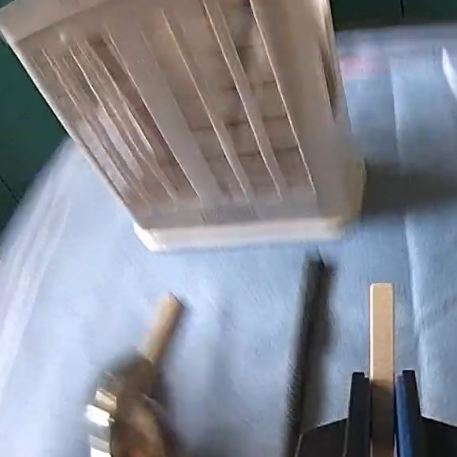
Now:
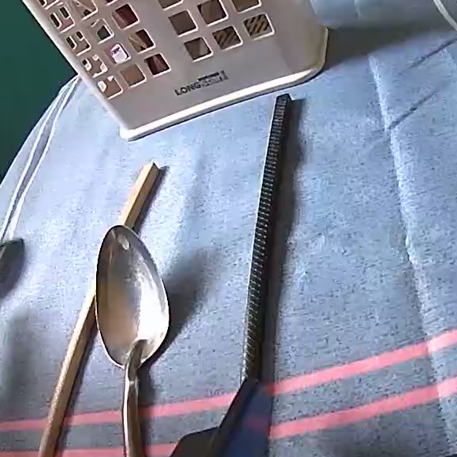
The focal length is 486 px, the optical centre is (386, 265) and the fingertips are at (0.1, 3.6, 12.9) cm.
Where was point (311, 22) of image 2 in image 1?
[349, 161]
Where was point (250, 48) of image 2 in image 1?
[286, 199]
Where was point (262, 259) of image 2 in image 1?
out of view
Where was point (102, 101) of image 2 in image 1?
[120, 200]
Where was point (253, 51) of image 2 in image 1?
[288, 202]
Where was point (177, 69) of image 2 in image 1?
[206, 201]
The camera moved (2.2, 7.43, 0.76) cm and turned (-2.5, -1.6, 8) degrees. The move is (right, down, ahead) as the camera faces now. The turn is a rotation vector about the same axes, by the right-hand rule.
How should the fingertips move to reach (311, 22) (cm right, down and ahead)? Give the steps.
In image 1: (349, 161)
Lens distortion: too large to triangulate
Estimated depth ≈ 24.6 cm
Right of the camera ≈ -4.2 cm
Down from the camera ≈ -13.6 cm
Offset = (right, down, depth) - fingertips = (-4.2, -13.6, 24.6) - (0.1, 3.6, 12.9) = (-4.3, -17.2, 11.7) cm
Would closing now pinch that exact spot? no
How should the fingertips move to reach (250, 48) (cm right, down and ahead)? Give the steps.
In image 1: (286, 199)
Lens distortion: too large to triangulate
Estimated depth ≈ 22.4 cm
Right of the camera ≈ -6.9 cm
Down from the camera ≈ -11.1 cm
Offset = (right, down, depth) - fingertips = (-6.9, -11.1, 22.4) - (0.1, 3.6, 12.9) = (-7.0, -14.7, 9.5) cm
Would closing now pinch that exact spot? no
